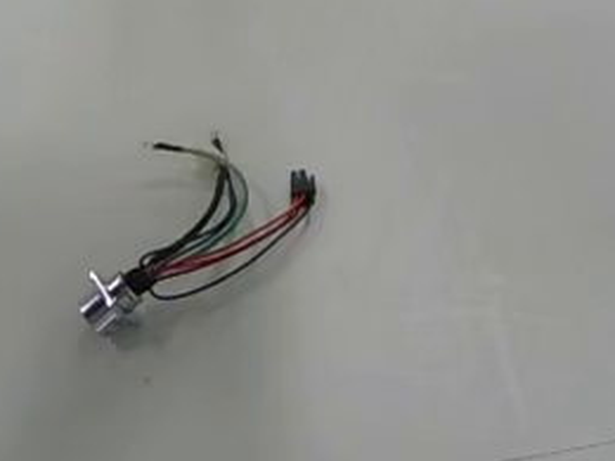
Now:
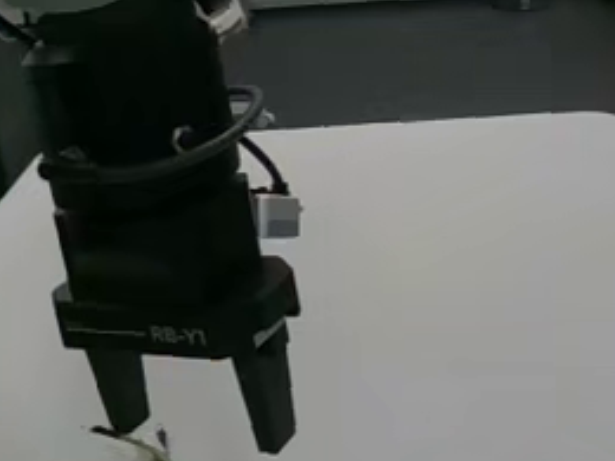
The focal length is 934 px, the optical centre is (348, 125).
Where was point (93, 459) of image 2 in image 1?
[159, 173]
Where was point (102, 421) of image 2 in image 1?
[163, 136]
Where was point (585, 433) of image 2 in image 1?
[603, 94]
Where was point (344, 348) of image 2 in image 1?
[367, 43]
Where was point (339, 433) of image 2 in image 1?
[378, 121]
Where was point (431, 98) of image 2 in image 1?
out of view
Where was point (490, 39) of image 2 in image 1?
out of view
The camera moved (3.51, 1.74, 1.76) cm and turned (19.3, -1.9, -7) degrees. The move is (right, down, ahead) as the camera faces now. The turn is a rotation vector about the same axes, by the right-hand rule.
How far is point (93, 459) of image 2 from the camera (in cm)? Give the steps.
In image 1: (159, 173)
Lens distortion: small
Without the rotation = (159, 173) rotated by (-19.3, 1.9, 7) degrees = (154, 480)
Parallax in x = 154 - 93 = 61 px
Pixels from centre = 154 - 348 = -194 px
Depth = (focal length × move right - pixels from centre × move ahead) / parallax = (934 × 3.51 - (-194) × 1.76) / 61 = (3278.34 - (-341.44)) / 61 = 3619.78 / 61 = 59.3 cm
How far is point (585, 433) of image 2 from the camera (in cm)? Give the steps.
In image 1: (603, 94)
Lens distortion: small
Without the rotation = (603, 94) rotated by (-19.3, 1.9, 7) degrees = (633, 455)
Parallax in x = 633 - 585 = 48 px
Pixels from centre = 633 - 348 = 285 px
Depth = (focal length × move right - pixels from centre × move ahead) / parallax = (934 × 3.51 - 285 × 1.76) / 48 = (3278.34 - 501.6) / 48 = 2776.74 / 48 = 57.8 cm
